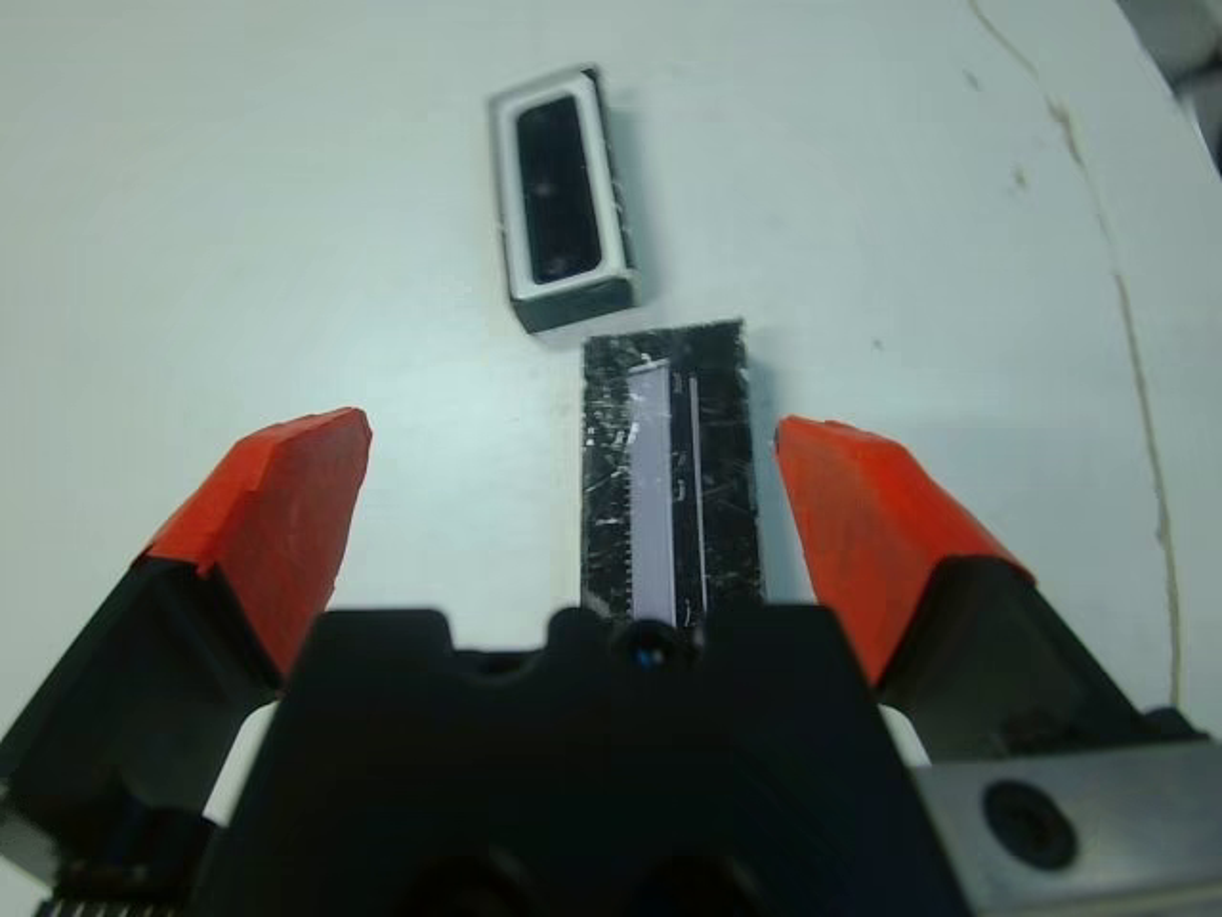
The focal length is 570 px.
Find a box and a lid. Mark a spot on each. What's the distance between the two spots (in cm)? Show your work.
Box: pixel (558, 191), depth ≈ 21.9 cm
Lid: pixel (667, 470), depth ≈ 18.1 cm
Gap in the image plane ≈ 11.3 cm
Depth gap = 21.9 - 18.1 = 3.8 cm
Total distance = √(gap in the image plane² + depth gap²) = √(11.3² + 3.8²) = 11.9 cm
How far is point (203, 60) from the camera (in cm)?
36.6
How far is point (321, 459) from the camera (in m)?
0.104
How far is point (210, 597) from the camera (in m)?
0.075
